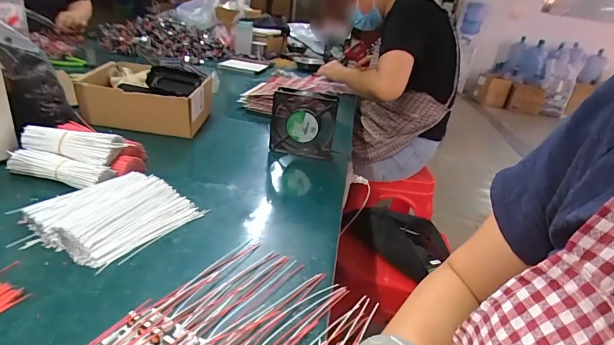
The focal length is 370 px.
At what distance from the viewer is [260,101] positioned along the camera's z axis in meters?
0.90

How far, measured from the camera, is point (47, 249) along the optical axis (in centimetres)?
40.3

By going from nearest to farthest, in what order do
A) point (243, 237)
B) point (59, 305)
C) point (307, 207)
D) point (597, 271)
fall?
point (597, 271) → point (59, 305) → point (243, 237) → point (307, 207)

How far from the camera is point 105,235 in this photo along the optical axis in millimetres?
411

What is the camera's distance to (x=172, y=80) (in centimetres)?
73.1

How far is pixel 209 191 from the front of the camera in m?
0.56

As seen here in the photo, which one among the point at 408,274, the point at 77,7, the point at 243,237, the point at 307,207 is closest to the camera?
the point at 243,237

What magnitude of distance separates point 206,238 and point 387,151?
0.84 m

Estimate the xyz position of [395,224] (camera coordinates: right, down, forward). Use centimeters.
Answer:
(21.1, 12.3, 87.5)

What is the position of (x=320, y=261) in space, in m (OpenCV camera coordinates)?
(0.016, 0.108, 0.444)

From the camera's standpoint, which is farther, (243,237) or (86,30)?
(86,30)

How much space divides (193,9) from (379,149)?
120.3cm

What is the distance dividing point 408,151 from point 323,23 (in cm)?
114.9

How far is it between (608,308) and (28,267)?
0.47 meters

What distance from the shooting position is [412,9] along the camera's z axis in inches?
45.10

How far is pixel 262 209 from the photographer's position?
1.775 ft

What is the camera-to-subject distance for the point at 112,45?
1.27 metres

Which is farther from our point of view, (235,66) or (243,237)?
(235,66)

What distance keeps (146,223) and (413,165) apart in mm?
1005

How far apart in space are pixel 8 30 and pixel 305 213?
0.51 m

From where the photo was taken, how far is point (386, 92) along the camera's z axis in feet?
3.66

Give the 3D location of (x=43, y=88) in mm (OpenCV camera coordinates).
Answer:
(-431, -137, 599)

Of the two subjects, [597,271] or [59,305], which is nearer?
[597,271]
